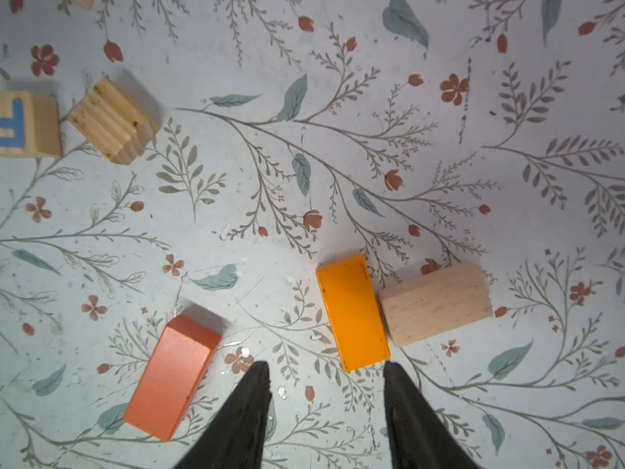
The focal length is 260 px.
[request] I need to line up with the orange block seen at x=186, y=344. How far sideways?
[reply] 7.7 cm to the left
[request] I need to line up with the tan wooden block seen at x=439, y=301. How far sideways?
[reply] 6.6 cm to the right
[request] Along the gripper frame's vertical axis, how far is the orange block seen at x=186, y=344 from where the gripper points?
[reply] 3.3 cm down
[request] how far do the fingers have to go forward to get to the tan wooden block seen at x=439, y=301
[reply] about 5.3 cm
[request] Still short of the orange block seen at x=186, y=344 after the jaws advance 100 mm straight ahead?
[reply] no
